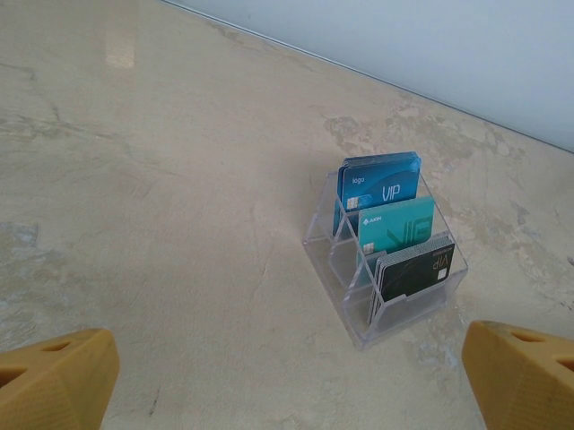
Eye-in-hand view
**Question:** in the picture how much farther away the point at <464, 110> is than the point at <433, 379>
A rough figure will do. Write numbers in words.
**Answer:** Four hundred seventeen millimetres

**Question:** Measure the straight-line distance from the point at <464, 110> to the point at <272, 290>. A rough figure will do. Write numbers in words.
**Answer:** Six hundred fifteen millimetres

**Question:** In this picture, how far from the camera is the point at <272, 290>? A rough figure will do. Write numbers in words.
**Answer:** Two hundred fifty-eight millimetres

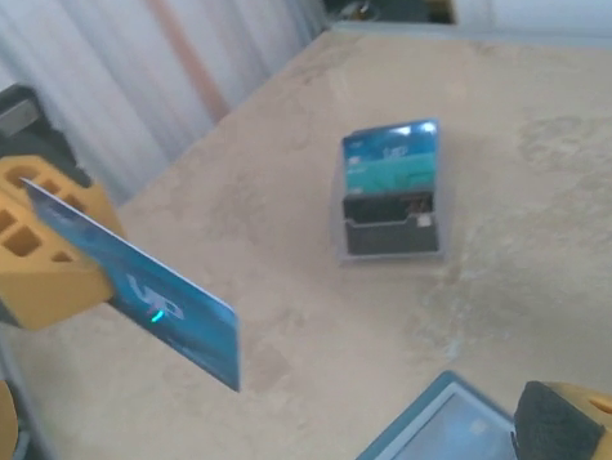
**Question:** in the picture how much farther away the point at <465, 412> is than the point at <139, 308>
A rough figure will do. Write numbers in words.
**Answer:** One hundred ninety-eight millimetres

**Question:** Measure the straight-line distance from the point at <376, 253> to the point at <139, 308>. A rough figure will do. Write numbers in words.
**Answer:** Three hundred forty-three millimetres

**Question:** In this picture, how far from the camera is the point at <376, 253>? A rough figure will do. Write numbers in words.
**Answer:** Four hundred eighty-nine millimetres

